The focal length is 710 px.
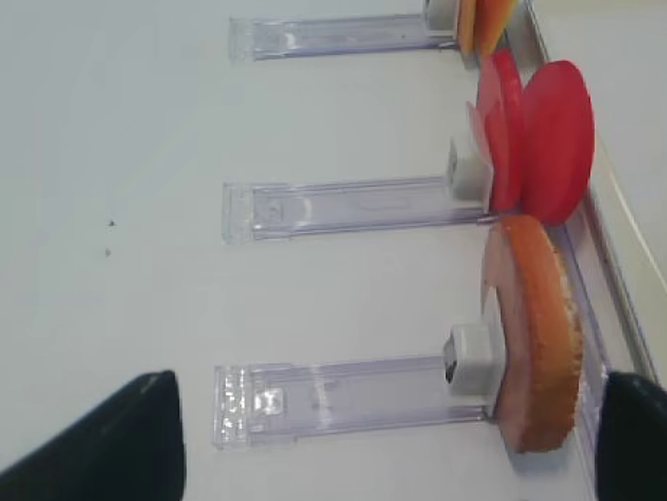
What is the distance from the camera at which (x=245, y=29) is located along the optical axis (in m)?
0.495

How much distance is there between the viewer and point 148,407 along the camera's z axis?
0.104 meters

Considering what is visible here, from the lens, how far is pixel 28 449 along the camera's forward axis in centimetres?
33.1

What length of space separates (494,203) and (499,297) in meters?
0.091

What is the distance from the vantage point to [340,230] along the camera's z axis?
391 mm

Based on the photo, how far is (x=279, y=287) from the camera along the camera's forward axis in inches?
14.64

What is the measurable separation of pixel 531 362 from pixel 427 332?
0.105m

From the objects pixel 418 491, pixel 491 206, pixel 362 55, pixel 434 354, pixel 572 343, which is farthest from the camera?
pixel 362 55

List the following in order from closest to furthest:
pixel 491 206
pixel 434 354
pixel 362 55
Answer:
1. pixel 434 354
2. pixel 491 206
3. pixel 362 55

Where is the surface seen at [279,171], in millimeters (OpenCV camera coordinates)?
(-31, -46, 418)

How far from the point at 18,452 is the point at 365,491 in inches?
6.11

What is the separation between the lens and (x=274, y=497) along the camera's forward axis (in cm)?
31.1

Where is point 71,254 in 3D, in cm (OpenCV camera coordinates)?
(-13.9, 0.2, 39.1)

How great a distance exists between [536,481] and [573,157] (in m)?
0.147

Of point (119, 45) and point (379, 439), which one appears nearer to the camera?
point (379, 439)

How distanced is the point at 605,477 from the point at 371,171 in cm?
31.4

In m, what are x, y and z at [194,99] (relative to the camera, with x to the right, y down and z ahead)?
(-0.088, -0.096, 0.456)

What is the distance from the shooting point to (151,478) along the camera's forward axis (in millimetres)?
106

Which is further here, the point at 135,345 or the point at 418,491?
the point at 135,345

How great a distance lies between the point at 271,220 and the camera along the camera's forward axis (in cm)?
39.8

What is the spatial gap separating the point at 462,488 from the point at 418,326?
0.081 meters

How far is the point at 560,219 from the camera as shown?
348 mm

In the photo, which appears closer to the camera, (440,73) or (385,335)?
(385,335)
